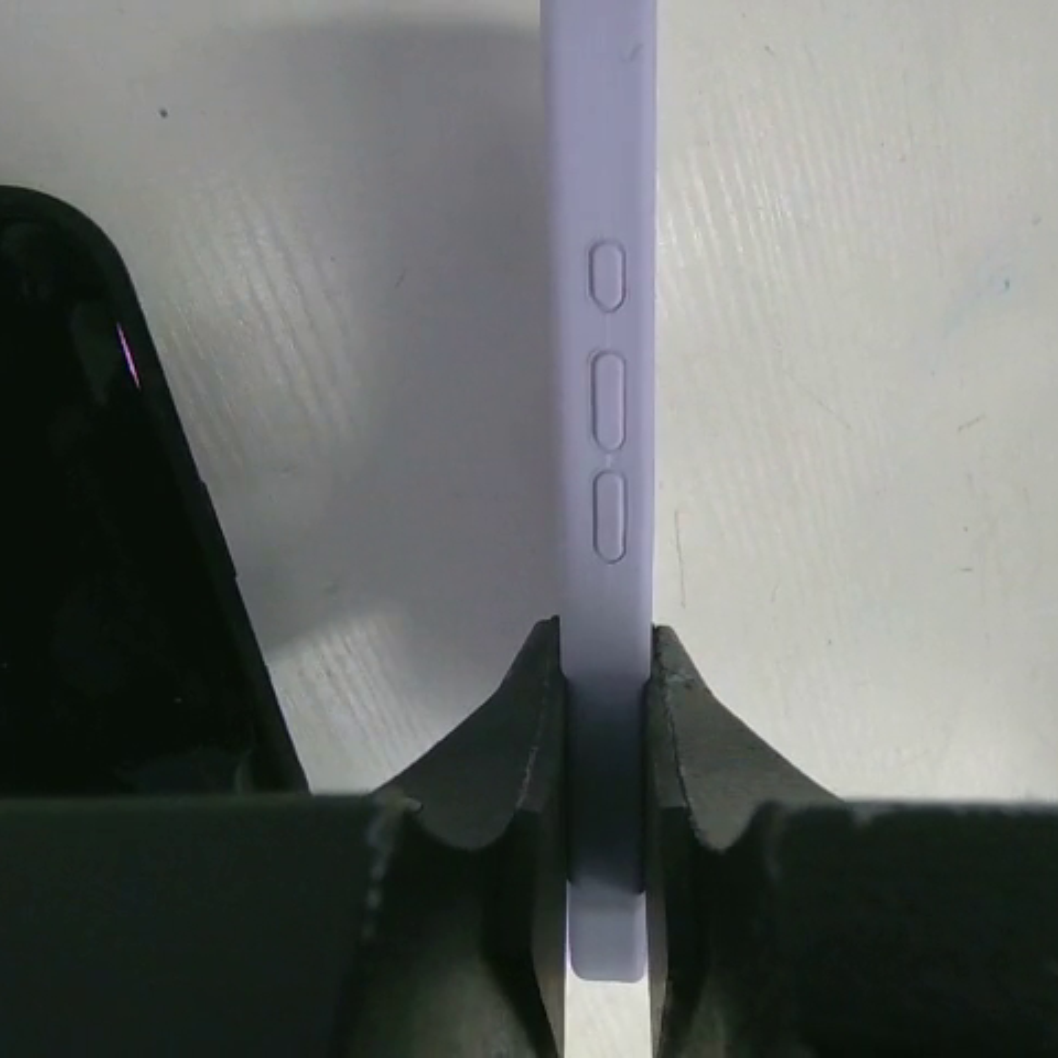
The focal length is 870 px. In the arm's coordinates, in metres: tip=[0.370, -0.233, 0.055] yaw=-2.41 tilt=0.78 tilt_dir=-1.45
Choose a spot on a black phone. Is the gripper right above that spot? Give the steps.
Black phone: at (89, 660)
Where the gripper would land: (521, 582)
Offset right in the image ≈ -0.079 m
Offset up in the image ≈ 0.001 m
Image right, in the arm's axes = (cos(yaw), sin(yaw)) = (cos(-2.41), sin(-2.41)) = (-0.744, -0.668)
Image up, in the arm's axes = (-sin(yaw), cos(yaw)) = (0.668, -0.744)
Move = offset right · image right + offset up · image up = -0.079 · (-0.744, -0.668) + 0.001 · (0.668, -0.744) = (0.059, 0.052) m
New position = tip + move = (0.370, -0.233) + (0.059, 0.052) = (0.429, -0.181) m
Length of the move = √(0.059² + 0.052²) = 0.079 m
Lined up (within 0.02 m)? 0.079 ≥ 0.02, so no
